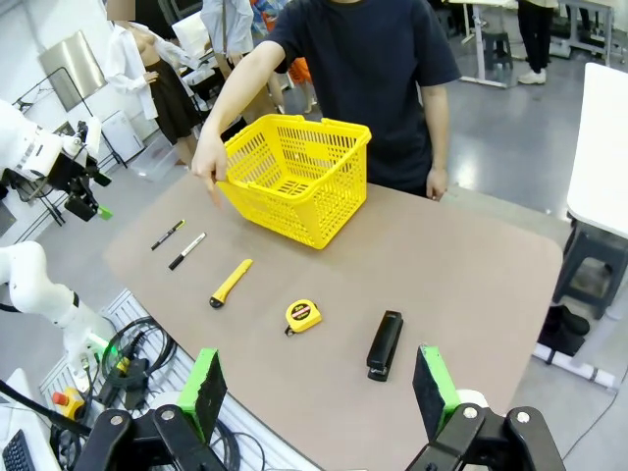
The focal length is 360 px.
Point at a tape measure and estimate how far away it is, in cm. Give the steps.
Location: (301, 314)
Edge pixels: (287, 322), (316, 307)
Size in the image = sqrt((316 - 287)**2 + (322 - 307)**2) = 33 px
True size ~ 6.1 cm
Depth = focal length * true size / size in the image = 360 * 6.1 / 33 = 66.5 cm
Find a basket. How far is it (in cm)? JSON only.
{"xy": [292, 171], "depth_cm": 98.4}
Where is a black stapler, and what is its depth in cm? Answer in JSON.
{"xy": [380, 357], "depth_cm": 54.2}
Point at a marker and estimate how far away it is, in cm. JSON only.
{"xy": [182, 255], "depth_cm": 90.7}
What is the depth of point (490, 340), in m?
0.543
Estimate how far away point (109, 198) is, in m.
3.237
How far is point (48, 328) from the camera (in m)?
2.235
